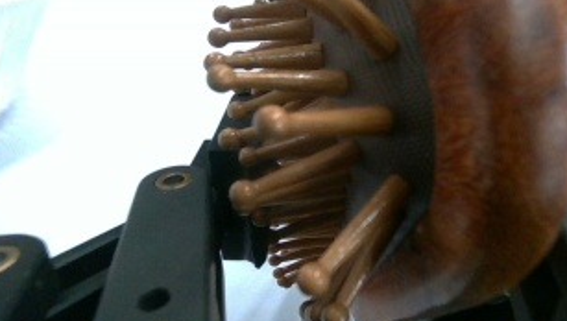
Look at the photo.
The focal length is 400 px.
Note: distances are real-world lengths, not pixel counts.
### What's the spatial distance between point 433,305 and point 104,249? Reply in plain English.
Looks like 0.063 metres.

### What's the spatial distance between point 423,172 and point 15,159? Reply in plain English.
Looks like 0.230 metres.

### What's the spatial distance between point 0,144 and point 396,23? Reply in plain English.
Looks like 0.232 metres.

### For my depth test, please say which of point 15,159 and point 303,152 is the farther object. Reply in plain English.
The farther one is point 15,159.

